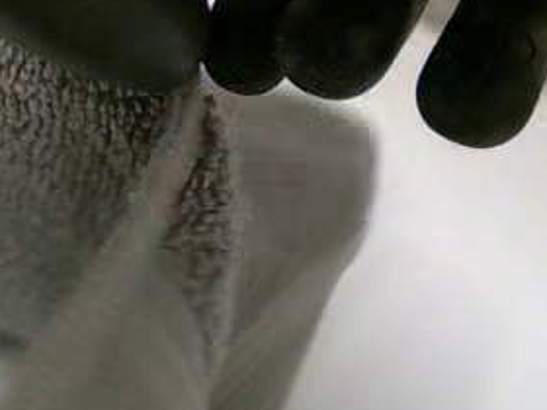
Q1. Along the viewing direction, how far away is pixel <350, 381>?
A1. 13.0 inches

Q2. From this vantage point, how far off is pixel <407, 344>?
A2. 14.0 inches

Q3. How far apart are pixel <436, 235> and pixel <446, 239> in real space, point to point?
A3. 0.2 inches

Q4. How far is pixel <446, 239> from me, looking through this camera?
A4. 16.6 inches

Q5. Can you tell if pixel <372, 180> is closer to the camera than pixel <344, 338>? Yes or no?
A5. No

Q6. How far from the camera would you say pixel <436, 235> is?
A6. 16.7 inches

